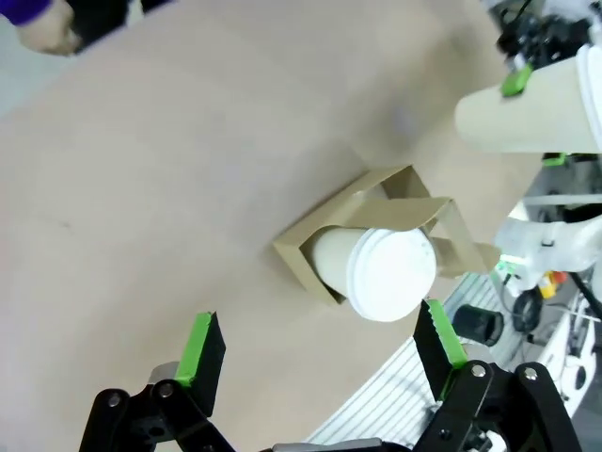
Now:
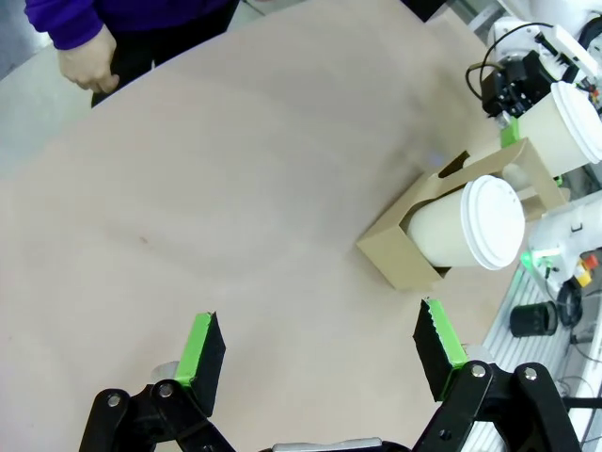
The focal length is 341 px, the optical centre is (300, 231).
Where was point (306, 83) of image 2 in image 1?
[256, 57]
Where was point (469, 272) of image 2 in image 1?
hidden
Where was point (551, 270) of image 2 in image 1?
[512, 277]
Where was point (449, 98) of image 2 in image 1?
[431, 85]
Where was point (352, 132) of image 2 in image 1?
[297, 119]
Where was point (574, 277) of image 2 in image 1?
[537, 287]
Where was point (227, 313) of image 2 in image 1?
[136, 298]
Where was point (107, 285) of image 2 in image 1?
[37, 264]
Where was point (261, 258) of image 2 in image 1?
[172, 250]
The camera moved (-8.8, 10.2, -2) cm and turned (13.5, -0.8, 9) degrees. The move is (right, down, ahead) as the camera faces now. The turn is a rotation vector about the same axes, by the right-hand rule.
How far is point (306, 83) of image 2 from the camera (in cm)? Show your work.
Match in image 1: (256, 57)
Lens distortion: too large to triangulate
Depth ~ 47.2 cm
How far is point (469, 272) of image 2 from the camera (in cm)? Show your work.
Match in image 1: hidden, so can't triangulate
Depth ~ 48.5 cm
